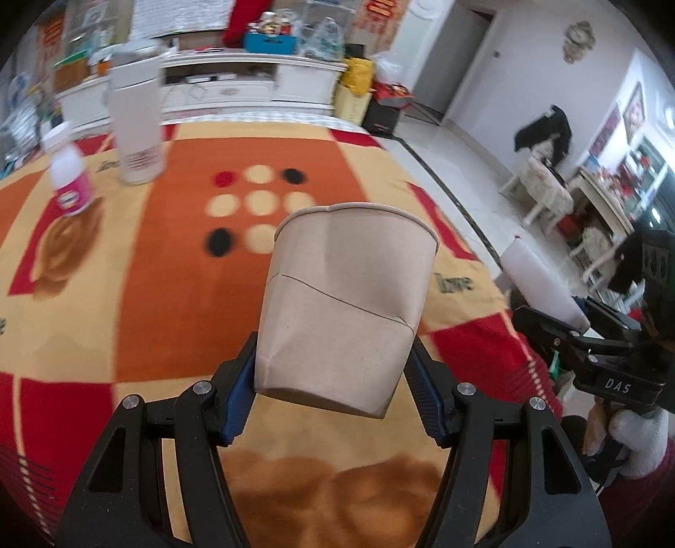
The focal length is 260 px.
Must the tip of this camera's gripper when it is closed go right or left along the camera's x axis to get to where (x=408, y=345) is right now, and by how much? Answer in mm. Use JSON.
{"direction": "right", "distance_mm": 30}

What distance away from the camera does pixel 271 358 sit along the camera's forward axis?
9.0cm

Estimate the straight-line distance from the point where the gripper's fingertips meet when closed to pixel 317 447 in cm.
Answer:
7.9

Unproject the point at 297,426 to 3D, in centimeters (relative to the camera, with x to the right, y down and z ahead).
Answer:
(-2.4, 9.8, 14.7)

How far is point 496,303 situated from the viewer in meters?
0.27

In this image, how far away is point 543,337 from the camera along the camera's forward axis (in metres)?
0.12

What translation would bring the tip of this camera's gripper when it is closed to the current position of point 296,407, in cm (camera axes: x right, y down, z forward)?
(-2.5, 5.3, 2.4)

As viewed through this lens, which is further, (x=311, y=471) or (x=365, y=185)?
(x=365, y=185)

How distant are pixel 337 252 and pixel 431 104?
4348 mm

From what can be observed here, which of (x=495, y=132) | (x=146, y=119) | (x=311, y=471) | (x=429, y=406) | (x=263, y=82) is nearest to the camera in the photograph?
(x=429, y=406)

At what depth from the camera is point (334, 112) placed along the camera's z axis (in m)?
1.56

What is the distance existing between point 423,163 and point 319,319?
1922 mm

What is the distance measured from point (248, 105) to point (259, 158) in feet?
4.67

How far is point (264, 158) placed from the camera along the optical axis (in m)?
0.31

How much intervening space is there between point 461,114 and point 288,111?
2441mm

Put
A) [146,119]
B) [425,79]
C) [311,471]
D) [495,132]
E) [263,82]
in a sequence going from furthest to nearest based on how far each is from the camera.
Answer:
1. [425,79]
2. [495,132]
3. [263,82]
4. [146,119]
5. [311,471]

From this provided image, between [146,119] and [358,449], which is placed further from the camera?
[146,119]

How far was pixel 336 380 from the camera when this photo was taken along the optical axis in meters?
0.09

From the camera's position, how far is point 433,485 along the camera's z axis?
0.14 meters

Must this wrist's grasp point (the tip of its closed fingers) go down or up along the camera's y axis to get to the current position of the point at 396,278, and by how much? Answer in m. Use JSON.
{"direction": "up", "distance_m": 0.034}

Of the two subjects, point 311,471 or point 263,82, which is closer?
point 311,471

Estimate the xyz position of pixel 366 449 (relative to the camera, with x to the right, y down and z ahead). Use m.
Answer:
(0.022, 0.119, 0.147)

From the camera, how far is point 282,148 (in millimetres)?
332

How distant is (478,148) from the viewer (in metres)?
2.47

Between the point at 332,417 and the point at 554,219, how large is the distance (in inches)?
101.50

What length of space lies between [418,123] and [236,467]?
3.12 meters

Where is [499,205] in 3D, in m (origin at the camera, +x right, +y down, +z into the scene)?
(1.335, -0.566, 1.748)
